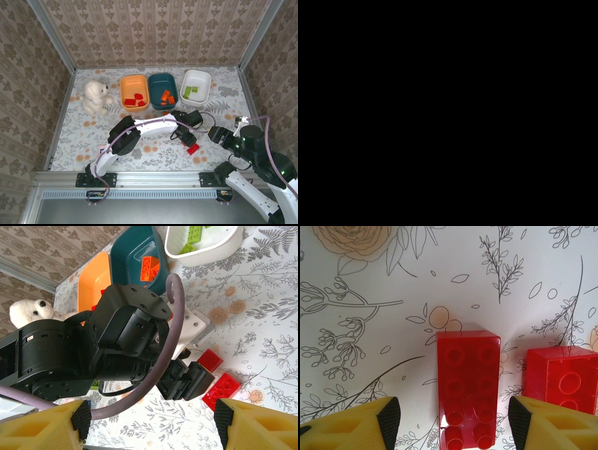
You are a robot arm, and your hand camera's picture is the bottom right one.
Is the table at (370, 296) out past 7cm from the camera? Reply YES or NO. YES
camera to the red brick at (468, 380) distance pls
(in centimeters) 9.2cm
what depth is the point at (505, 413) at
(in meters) 0.121m
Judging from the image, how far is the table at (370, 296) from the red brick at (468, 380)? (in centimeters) 6.8cm
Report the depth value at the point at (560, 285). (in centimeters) 10.7cm
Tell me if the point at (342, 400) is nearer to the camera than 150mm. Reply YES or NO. YES
